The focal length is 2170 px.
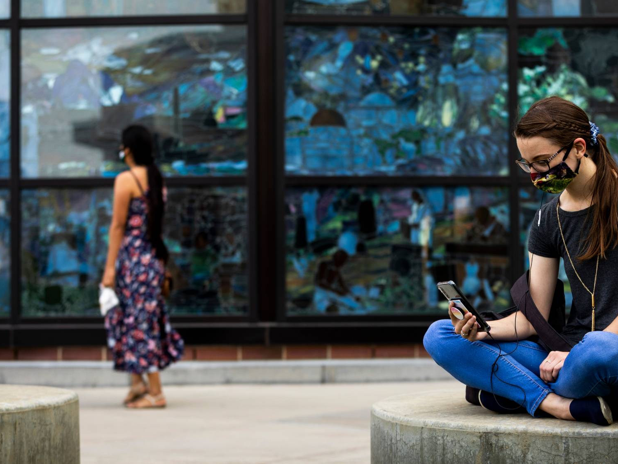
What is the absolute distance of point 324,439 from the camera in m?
11.5

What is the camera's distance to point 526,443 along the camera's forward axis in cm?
685

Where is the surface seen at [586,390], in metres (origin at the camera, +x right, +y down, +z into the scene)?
(0.89, 0.51, 6.91)

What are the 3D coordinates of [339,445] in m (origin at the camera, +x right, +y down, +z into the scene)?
(0.16, 1.09, 11.13)

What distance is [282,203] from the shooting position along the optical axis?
56.7ft

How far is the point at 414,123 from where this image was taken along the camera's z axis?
57.0 ft

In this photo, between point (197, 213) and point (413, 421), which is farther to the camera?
point (197, 213)

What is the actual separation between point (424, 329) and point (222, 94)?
247 centimetres

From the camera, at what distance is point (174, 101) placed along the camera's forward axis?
57.0 ft

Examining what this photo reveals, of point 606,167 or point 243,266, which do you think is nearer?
point 606,167

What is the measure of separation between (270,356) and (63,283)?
1.78m

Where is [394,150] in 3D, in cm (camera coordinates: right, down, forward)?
(68, -65, 1738)

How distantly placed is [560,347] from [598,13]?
33.9 feet

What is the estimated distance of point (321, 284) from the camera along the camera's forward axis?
17.4 meters

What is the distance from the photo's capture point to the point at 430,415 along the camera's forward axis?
24.4 feet

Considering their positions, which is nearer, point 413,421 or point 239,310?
point 413,421

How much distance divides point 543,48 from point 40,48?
407cm

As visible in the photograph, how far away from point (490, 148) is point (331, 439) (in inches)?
249

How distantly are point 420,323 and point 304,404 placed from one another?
299 cm

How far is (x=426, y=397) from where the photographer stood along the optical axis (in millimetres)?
8547

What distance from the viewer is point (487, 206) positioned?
17.4m
